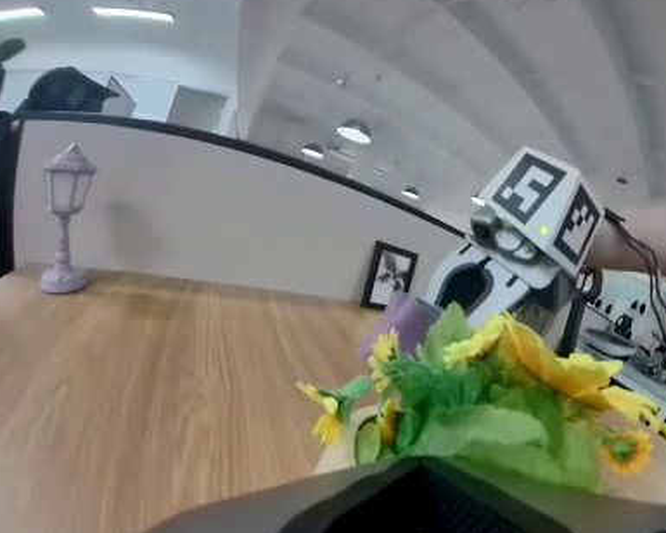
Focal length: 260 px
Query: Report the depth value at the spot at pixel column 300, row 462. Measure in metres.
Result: It's about 0.164 metres away.
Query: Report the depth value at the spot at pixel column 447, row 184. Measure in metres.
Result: It's about 5.751 metres away.
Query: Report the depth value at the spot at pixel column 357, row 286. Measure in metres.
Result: It's about 0.604 metres away.
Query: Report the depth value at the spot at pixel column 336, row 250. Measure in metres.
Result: It's about 0.567 metres away.
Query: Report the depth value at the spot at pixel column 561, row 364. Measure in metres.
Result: It's about 0.087 metres away.
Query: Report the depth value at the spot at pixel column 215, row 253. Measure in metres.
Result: It's about 0.493 metres away.
